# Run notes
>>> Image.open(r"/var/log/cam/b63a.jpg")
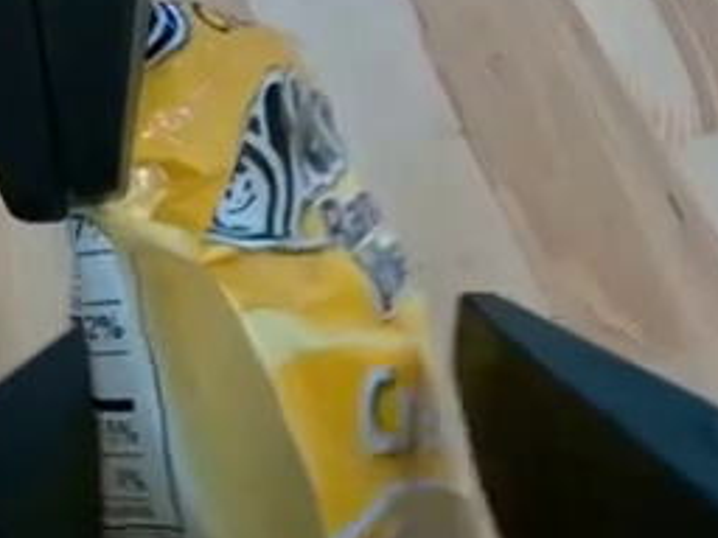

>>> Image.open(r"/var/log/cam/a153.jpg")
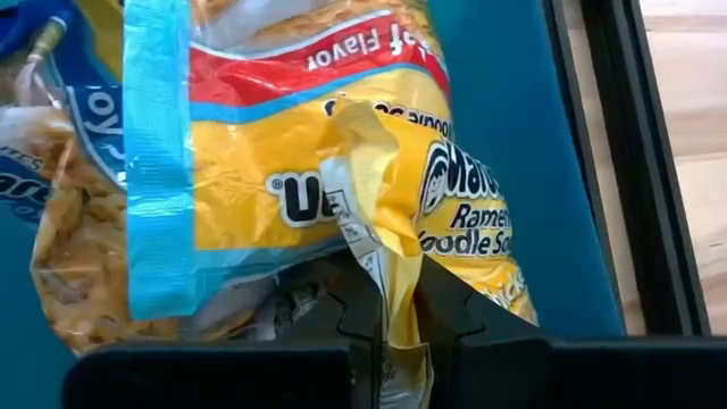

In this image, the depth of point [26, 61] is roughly 3.7 inches.
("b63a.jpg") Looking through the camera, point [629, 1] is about 10.3 inches away.
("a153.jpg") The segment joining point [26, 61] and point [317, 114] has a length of 3.0 inches.
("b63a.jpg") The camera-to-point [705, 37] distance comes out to 9.9 inches.
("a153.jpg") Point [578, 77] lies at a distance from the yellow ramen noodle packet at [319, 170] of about 7.7 inches.
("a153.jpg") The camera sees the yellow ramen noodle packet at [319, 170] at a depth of 3.6 inches.
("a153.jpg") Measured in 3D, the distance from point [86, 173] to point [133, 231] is 1.2 inches.
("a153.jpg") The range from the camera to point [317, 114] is 3.7 inches.
